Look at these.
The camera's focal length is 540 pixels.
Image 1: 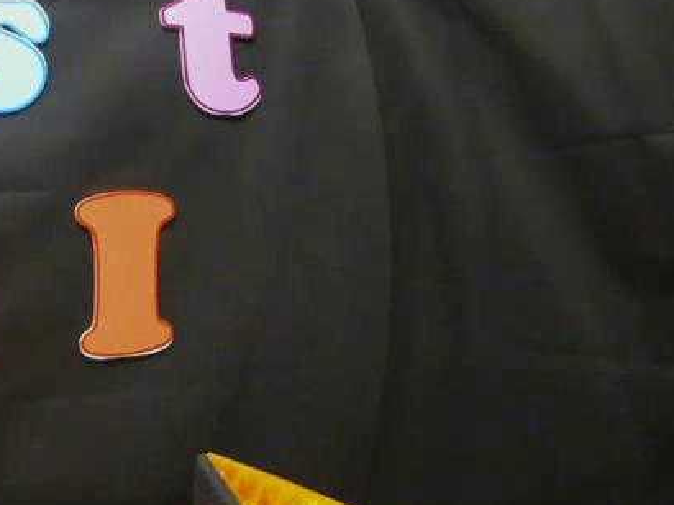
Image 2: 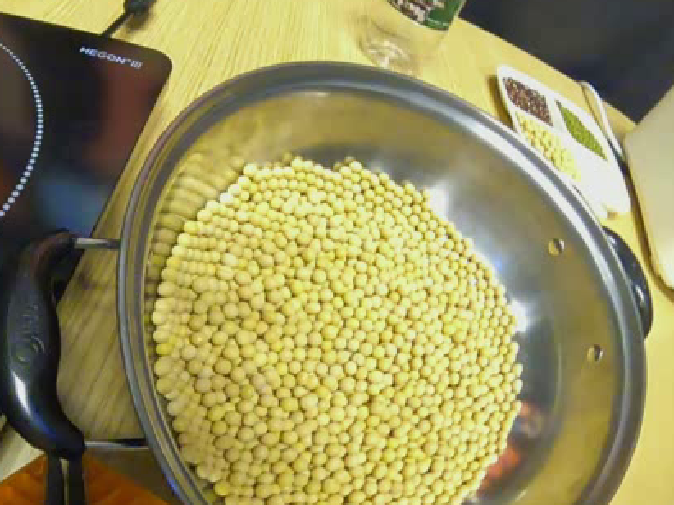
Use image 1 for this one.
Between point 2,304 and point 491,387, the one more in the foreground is point 2,304.
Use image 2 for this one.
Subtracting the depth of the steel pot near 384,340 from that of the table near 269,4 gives 0.160 m.
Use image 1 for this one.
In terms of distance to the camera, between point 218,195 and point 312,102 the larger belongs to point 312,102.
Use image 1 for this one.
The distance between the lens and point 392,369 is 1.087 m.
